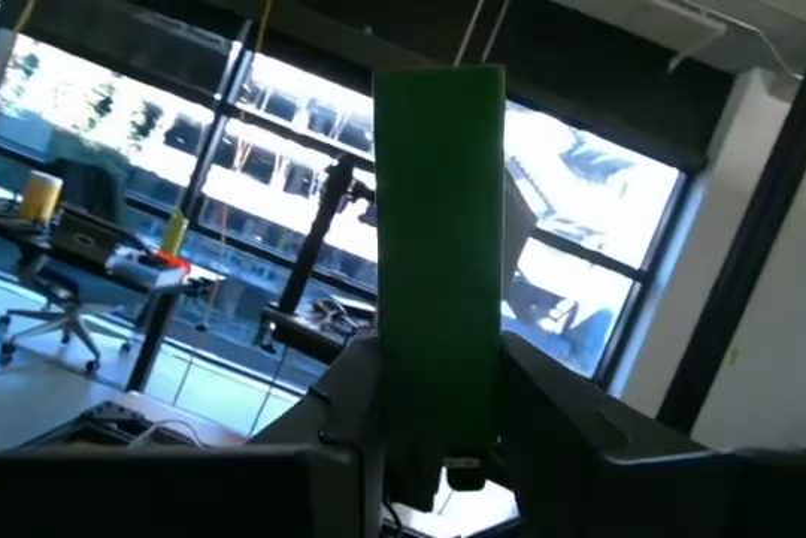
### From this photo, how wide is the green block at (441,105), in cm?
2.3 centimetres

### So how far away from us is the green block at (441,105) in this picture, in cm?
8.8 centimetres

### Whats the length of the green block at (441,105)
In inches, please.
2.8 inches

